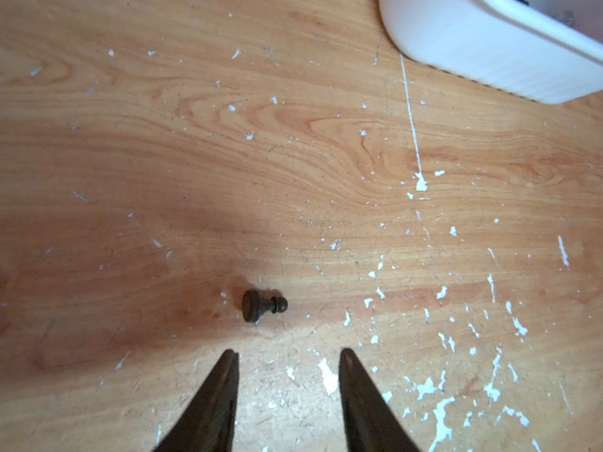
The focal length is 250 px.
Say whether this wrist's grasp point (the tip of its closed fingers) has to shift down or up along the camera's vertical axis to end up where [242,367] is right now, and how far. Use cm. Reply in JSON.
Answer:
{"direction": "down", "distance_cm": 2.3}

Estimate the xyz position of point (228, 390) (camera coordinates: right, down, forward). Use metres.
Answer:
(-0.024, 0.050, 0.082)

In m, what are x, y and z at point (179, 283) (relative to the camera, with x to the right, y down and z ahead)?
(-0.062, 0.027, 0.127)

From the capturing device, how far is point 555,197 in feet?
0.828

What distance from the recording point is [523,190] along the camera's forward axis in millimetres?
236

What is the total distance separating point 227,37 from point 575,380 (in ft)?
1.247

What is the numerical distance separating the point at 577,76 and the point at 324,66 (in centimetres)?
19.0

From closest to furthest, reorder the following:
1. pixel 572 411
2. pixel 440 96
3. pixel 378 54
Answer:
1. pixel 378 54
2. pixel 440 96
3. pixel 572 411

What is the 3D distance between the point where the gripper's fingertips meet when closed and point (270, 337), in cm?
4.9

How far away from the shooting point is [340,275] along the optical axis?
16.2 cm

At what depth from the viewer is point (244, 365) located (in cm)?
13.7

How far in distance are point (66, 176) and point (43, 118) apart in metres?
0.027

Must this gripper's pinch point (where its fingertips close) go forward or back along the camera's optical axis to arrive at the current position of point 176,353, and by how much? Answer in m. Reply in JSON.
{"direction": "forward", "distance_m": 0.028}

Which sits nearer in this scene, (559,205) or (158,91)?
(158,91)

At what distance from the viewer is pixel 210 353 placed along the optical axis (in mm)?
131

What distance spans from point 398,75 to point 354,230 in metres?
0.117

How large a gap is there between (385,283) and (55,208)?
0.186 m

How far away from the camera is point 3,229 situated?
10.2 centimetres

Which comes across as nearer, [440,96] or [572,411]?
[440,96]

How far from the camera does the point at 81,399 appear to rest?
10.9 cm

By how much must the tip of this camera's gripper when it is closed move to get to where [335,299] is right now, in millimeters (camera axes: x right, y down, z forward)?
(27, -5, 63)

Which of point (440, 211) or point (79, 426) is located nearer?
point (79, 426)

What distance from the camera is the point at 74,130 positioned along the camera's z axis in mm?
114

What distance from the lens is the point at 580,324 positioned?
251mm

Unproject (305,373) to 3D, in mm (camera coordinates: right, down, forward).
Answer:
(2, 80, 149)

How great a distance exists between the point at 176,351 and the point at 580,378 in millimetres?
340

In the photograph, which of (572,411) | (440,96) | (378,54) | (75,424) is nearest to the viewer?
(75,424)
